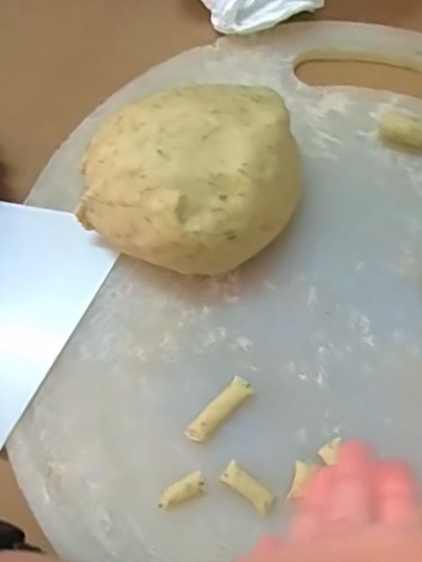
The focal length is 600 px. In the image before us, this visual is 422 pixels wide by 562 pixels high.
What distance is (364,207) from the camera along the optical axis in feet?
1.034

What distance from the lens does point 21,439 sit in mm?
276

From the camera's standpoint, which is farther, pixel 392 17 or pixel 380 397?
pixel 392 17

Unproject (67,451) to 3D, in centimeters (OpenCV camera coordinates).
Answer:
(-6.6, 7.9, 27.4)

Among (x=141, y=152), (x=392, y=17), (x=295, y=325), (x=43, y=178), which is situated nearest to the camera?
(x=141, y=152)

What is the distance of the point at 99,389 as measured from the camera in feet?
0.936

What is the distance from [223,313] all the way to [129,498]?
9.8 cm

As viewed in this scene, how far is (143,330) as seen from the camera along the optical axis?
0.966 ft

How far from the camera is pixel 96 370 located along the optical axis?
0.288m

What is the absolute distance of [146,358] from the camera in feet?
0.948

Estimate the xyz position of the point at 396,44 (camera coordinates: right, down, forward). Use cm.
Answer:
(10.9, -13.9, 35.4)

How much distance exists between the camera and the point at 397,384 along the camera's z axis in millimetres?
282

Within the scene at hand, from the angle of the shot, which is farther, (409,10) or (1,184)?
(409,10)

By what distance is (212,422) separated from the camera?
27.2 centimetres

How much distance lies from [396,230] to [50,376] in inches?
7.48

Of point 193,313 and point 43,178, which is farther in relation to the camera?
point 43,178

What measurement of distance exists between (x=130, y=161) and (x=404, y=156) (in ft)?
0.514

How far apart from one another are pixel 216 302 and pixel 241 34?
0.533ft

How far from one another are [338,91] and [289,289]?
127 mm

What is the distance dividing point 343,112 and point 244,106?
0.090 metres

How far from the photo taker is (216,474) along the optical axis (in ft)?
0.868

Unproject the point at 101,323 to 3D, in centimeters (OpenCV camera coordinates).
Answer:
(-5.4, 2.1, 29.7)

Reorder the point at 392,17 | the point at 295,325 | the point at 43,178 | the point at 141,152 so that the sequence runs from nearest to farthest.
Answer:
the point at 141,152 < the point at 295,325 < the point at 43,178 < the point at 392,17
